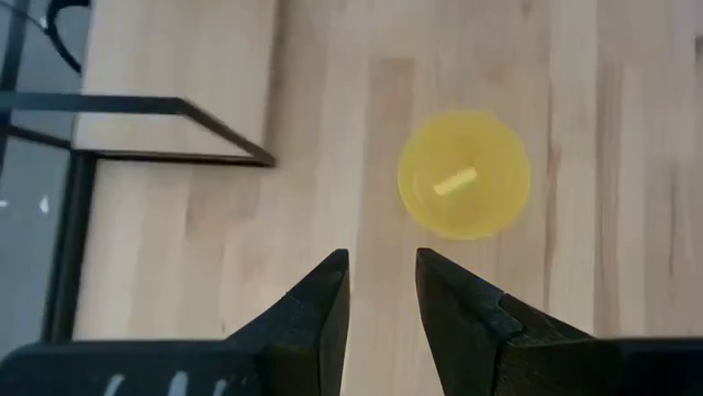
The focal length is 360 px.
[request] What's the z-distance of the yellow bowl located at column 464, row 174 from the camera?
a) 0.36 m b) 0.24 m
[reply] a) 0.36 m
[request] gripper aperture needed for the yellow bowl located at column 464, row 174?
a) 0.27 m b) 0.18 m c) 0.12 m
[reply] c) 0.12 m
